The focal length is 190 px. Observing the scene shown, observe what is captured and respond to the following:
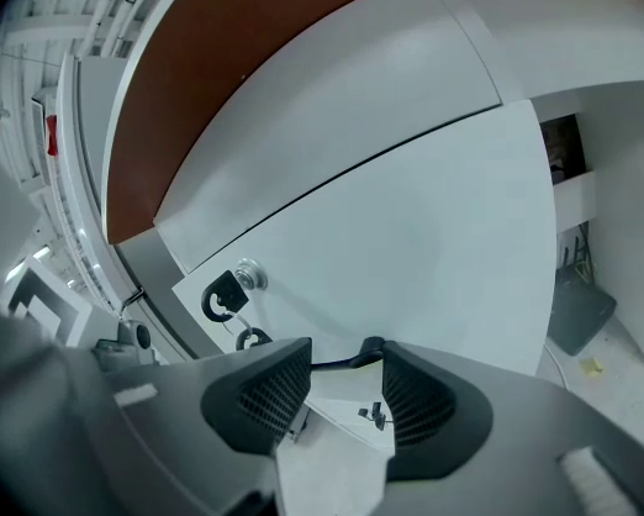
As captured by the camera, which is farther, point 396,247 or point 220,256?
point 220,256

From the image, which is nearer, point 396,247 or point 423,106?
point 423,106

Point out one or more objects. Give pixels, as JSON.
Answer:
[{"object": "dark box", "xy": [580, 306]}, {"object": "handle", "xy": [370, 346]}]

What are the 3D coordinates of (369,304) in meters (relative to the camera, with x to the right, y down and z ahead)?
(0.032, 0.032, 0.124)

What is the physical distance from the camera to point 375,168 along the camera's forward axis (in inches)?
3.28

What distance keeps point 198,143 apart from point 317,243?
0.11 metres

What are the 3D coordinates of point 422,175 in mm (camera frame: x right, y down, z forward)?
(47, -39, 77)

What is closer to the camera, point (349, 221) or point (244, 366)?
point (244, 366)

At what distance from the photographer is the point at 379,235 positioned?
99mm

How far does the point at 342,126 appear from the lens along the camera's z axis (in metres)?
0.08

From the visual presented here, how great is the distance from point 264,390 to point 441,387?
7.0 cm

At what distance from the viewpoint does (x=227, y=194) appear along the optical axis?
0.395 feet

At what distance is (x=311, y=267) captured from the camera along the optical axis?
12.5 cm

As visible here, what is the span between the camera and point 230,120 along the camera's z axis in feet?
0.31

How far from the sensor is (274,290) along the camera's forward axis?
149 mm

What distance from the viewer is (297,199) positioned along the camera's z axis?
0.11 meters

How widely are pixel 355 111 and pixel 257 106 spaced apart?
5.5 cm

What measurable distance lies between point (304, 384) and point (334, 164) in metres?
0.12
